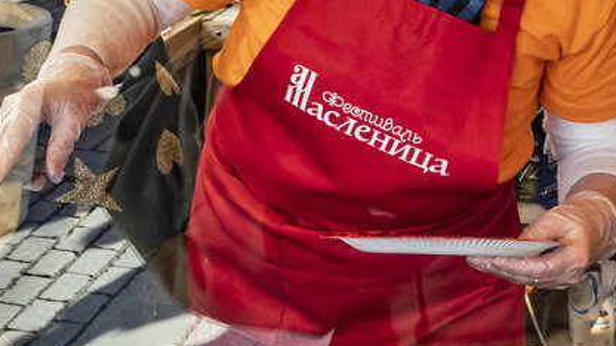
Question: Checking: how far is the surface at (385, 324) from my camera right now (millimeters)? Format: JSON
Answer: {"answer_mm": 1571}

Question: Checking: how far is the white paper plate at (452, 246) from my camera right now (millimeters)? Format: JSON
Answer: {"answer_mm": 1322}

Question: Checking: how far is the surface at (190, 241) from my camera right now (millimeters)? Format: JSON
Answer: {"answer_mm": 1619}

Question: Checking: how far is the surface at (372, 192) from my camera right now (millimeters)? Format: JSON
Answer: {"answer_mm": 1440}

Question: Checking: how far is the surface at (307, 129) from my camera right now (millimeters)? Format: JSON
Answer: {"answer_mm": 1433}

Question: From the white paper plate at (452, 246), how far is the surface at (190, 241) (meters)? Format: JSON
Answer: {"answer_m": 0.432}

